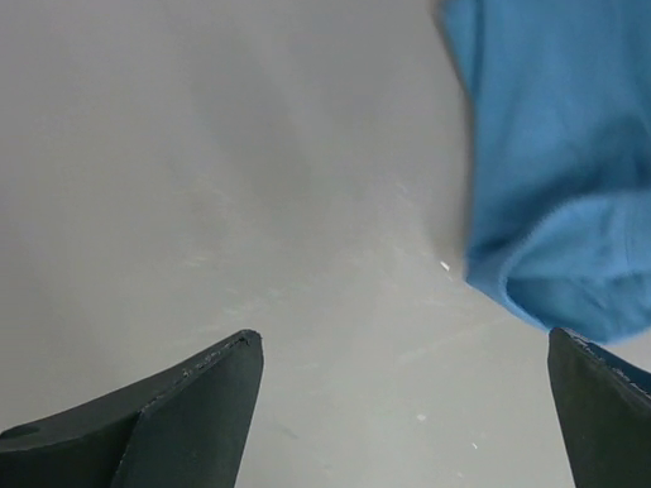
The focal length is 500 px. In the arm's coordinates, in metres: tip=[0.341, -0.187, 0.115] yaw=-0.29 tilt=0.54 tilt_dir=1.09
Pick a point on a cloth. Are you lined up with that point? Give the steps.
Cloth: pixel (633, 96)
Going straight down, the gripper lands at: (382, 250)
Error right in the image ≈ 0.103 m
Error up in the image ≈ 0.070 m
Image right, in the arm's axes = (cos(yaw), sin(yaw)) = (cos(-0.29), sin(-0.29)) = (0.958, -0.286)
Image up, in the arm's axes = (-sin(yaw), cos(yaw)) = (0.286, 0.958)
Move = error right × image right + error up × image up = 0.103 × (0.958, -0.286) + 0.070 × (0.286, 0.958) = (0.119, 0.038) m
New position = tip + move = (0.341, -0.187) + (0.119, 0.038) = (0.460, -0.149) m
Distance to move = √(0.119² + 0.038²) = 0.125 m
Lined up (within 0.02 m)? 0.125 ≥ 0.02, so no
